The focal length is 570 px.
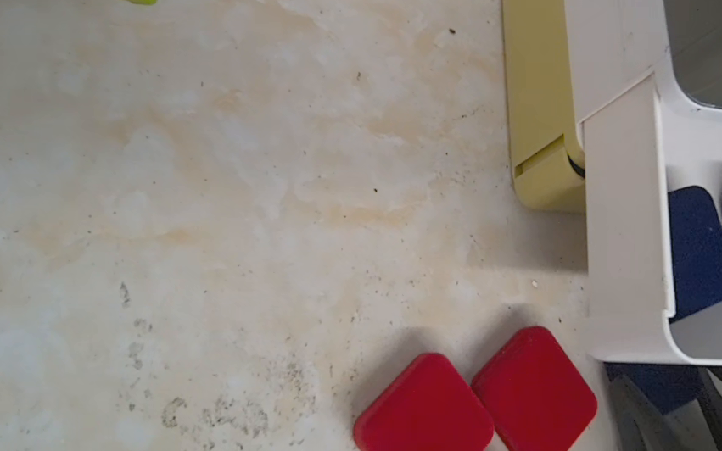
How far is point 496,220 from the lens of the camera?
13.33 inches

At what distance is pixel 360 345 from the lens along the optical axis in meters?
0.308

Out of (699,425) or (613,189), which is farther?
(699,425)

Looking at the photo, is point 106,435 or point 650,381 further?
point 650,381

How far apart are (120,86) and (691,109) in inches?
10.70

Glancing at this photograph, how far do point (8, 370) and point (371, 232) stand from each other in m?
0.171

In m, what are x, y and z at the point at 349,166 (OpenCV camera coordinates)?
(-0.003, -0.032, 0.323)

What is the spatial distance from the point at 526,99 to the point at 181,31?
7.81 inches

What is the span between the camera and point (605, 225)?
260mm

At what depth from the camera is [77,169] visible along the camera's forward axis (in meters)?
0.292

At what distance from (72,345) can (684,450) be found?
298 mm

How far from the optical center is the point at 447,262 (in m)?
0.327

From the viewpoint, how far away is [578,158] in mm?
283

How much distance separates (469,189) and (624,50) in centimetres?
12.3

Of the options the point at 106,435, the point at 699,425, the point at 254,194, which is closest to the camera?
the point at 106,435

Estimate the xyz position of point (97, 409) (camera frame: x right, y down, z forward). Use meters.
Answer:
(-0.113, 0.074, 0.278)

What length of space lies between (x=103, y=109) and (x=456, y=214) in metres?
0.193

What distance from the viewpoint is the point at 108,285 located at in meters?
0.286

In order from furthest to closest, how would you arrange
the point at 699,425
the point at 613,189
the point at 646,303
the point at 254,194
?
1. the point at 699,425
2. the point at 254,194
3. the point at 613,189
4. the point at 646,303

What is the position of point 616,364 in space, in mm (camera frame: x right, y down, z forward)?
(152, 76, 326)

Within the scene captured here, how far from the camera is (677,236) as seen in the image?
26.2 cm

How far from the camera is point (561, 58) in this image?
295 millimetres

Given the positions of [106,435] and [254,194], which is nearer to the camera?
[106,435]
